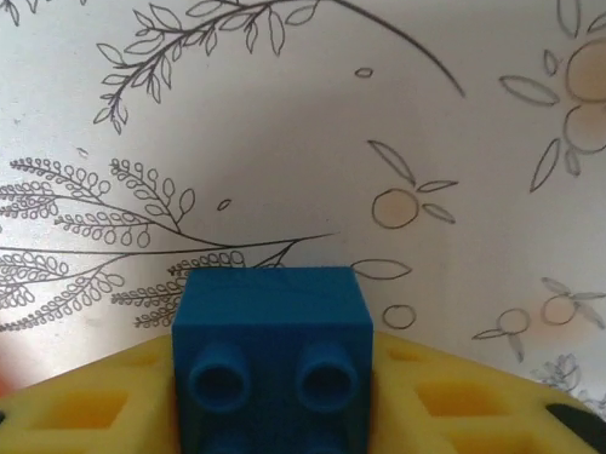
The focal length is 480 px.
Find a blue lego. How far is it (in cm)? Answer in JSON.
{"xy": [272, 342], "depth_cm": 7.4}
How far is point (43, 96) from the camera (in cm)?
8.3
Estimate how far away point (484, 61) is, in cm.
8.1
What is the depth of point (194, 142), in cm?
8.5
